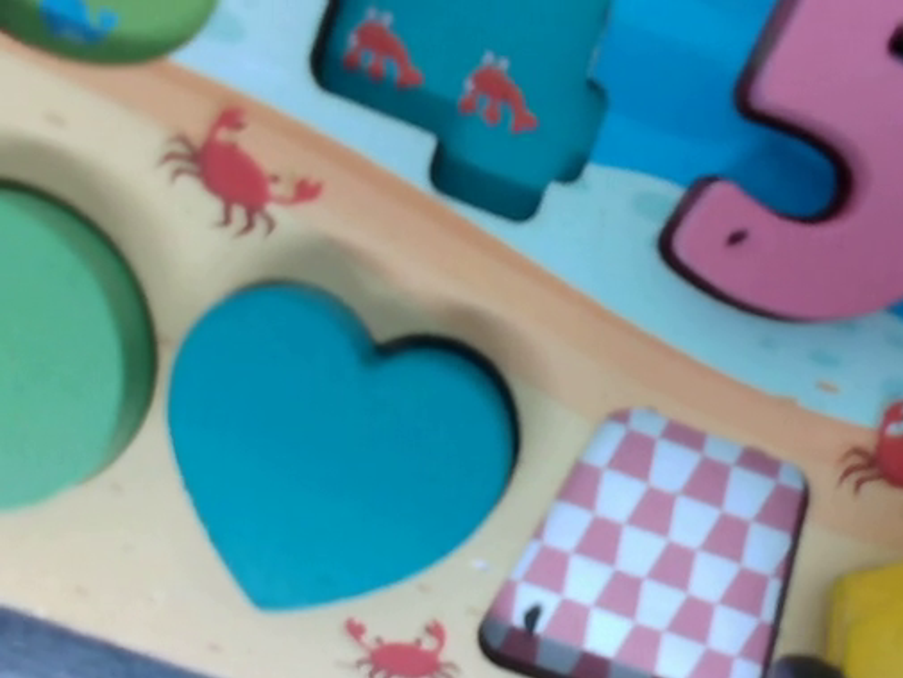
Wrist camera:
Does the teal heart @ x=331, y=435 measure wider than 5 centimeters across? no
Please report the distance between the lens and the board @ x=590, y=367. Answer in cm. 9.4 centimeters
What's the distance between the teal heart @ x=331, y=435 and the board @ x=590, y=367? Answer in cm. 2.3 centimeters
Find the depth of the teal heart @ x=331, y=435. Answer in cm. 9.0 centimeters
